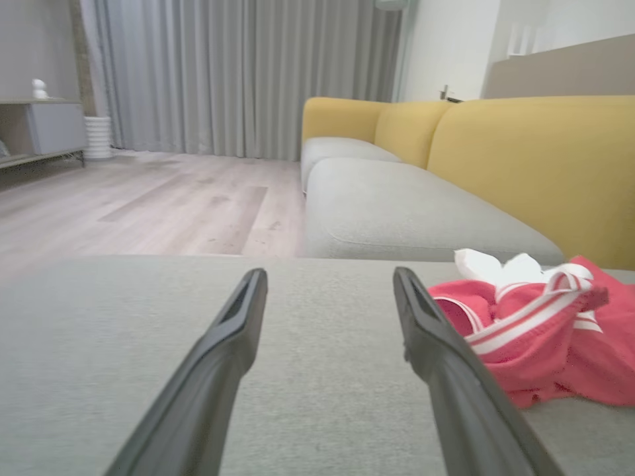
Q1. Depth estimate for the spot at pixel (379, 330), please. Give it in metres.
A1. 0.3

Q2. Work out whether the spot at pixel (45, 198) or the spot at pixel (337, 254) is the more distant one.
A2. spot at pixel (45, 198)

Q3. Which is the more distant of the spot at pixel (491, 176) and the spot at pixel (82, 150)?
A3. spot at pixel (82, 150)

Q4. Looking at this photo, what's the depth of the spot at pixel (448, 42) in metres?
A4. 2.2

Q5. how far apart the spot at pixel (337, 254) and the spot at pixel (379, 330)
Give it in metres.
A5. 0.4

